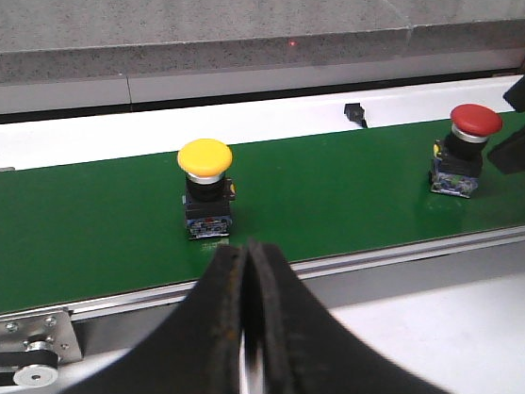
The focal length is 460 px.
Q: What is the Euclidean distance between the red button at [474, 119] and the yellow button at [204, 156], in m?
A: 0.21
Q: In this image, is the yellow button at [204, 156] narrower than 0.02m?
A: nope
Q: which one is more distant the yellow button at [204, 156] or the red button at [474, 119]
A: red button
